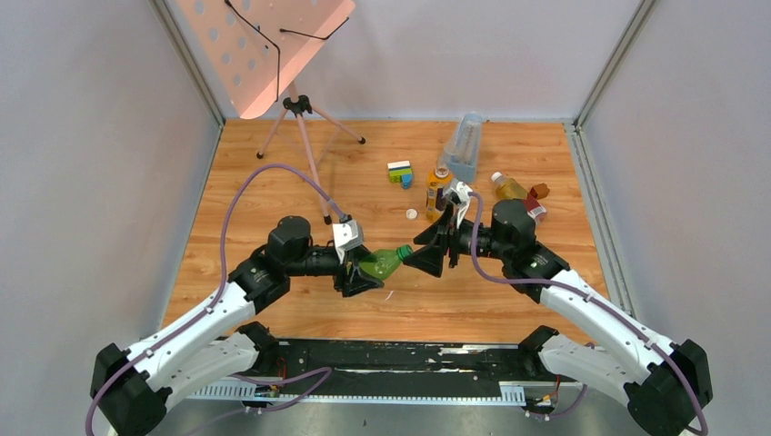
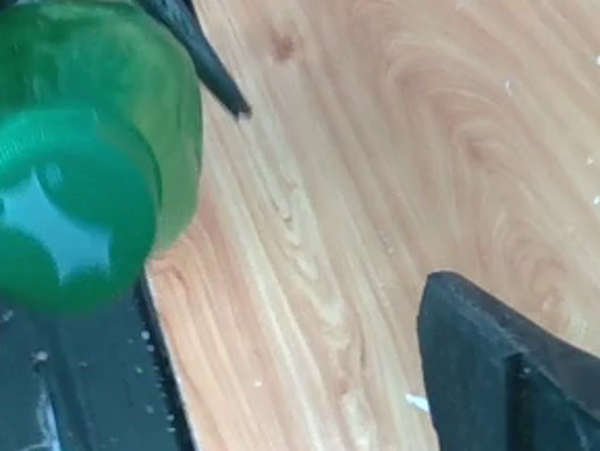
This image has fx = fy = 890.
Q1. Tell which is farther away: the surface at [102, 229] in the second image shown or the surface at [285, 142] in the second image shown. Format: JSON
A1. {"answer": "surface at [285, 142] in the second image shown"}

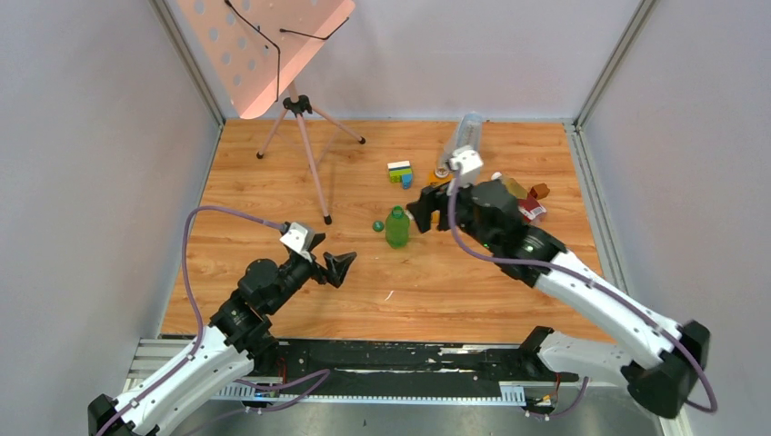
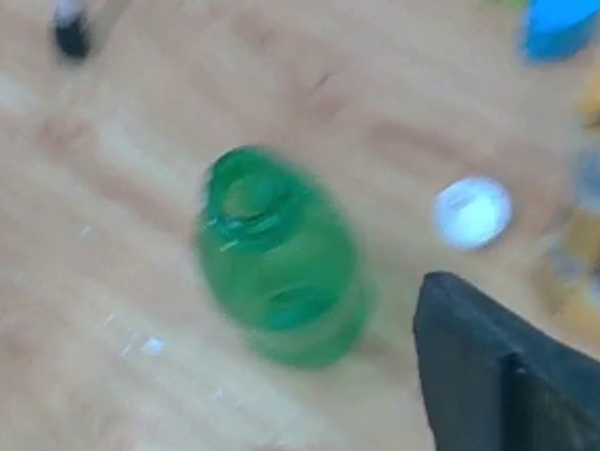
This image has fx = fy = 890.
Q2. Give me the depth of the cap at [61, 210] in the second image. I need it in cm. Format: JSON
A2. {"answer_cm": 13.0}

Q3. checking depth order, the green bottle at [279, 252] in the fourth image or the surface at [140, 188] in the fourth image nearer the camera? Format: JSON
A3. {"answer": "green bottle at [279, 252] in the fourth image"}

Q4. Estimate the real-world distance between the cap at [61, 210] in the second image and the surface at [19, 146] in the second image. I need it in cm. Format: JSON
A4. {"answer_cm": 1.1}

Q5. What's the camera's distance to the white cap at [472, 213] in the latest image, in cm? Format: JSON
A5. {"answer_cm": 41.8}

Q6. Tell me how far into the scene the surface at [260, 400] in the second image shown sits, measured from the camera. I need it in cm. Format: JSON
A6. {"answer_cm": 39.9}

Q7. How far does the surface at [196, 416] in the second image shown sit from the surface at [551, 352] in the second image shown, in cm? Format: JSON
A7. {"answer_cm": 32.2}

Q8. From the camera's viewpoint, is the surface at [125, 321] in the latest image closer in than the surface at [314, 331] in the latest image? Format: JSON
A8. {"answer": false}

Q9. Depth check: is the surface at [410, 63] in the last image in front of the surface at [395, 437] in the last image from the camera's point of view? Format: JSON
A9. {"answer": false}

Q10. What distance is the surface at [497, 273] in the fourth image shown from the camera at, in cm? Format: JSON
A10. {"answer_cm": 41.4}

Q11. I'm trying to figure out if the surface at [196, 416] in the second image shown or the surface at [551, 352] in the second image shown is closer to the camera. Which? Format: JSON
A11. {"answer": "surface at [551, 352] in the second image shown"}

